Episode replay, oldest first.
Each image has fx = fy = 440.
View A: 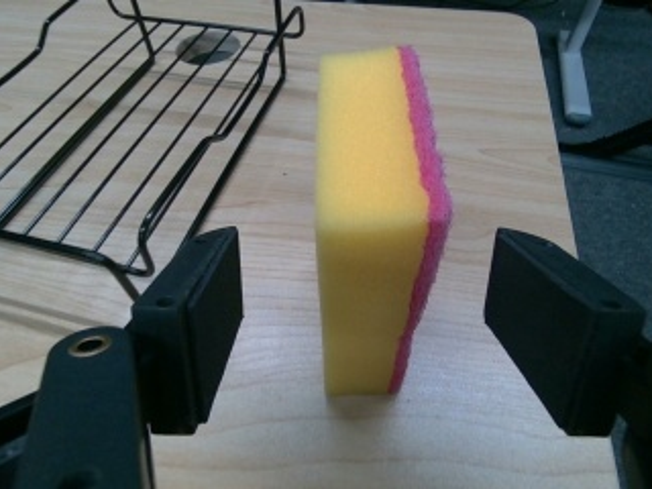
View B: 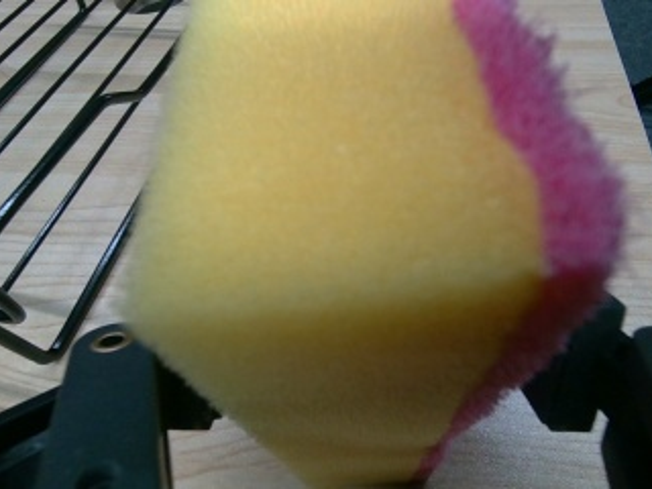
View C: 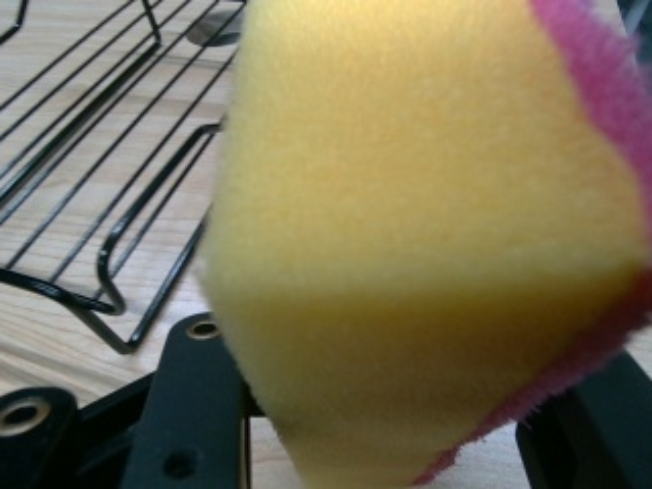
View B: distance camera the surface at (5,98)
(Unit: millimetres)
223 millimeters
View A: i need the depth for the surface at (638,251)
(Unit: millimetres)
965 millimeters
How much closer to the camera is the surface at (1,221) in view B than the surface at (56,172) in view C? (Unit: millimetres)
126 millimeters
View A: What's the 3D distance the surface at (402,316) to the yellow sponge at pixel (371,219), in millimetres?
41 millimeters
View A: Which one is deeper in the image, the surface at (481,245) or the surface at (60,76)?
the surface at (60,76)
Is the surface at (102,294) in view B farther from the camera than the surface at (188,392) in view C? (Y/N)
Y
